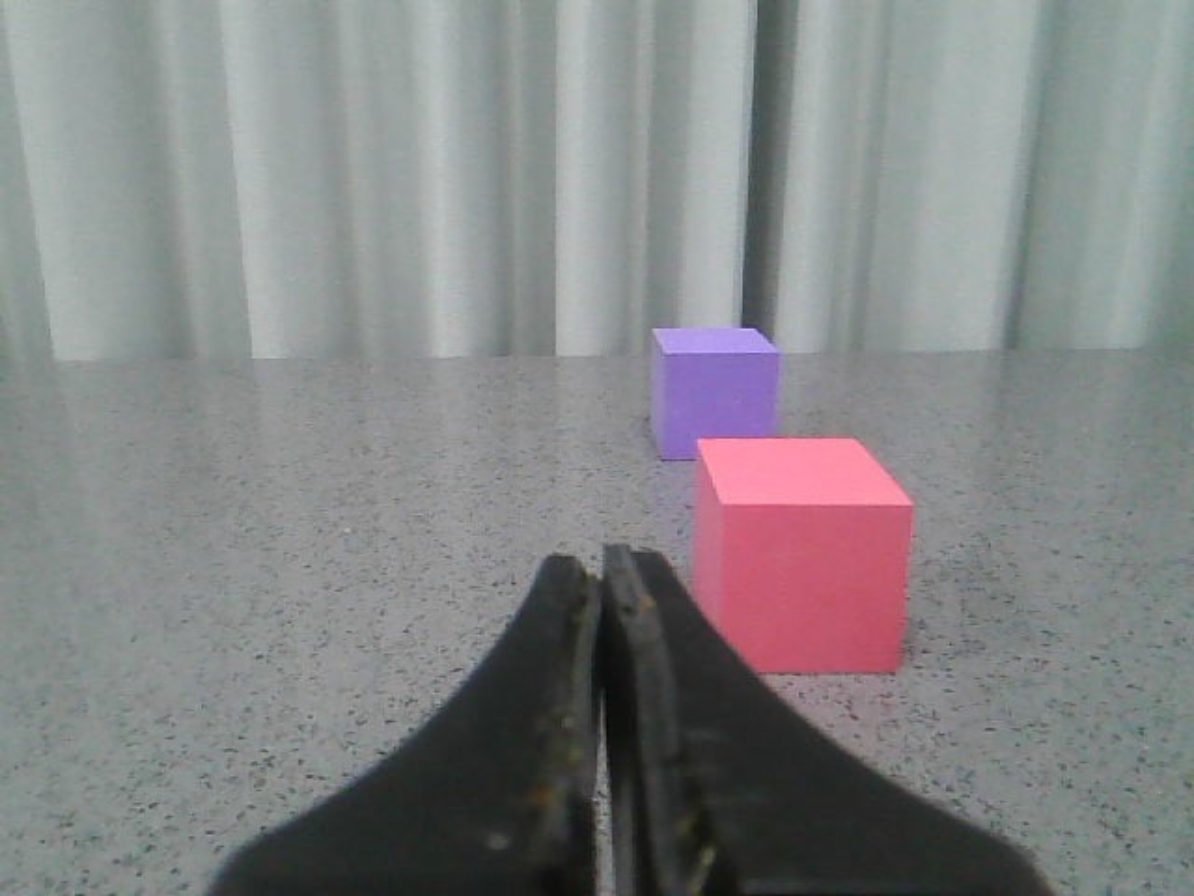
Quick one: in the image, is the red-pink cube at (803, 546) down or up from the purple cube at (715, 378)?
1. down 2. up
1. down
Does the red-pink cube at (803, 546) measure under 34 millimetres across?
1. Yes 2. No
2. No
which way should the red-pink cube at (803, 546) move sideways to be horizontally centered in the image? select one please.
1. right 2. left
2. left
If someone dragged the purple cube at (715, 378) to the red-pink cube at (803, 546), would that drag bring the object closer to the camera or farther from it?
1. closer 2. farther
1. closer
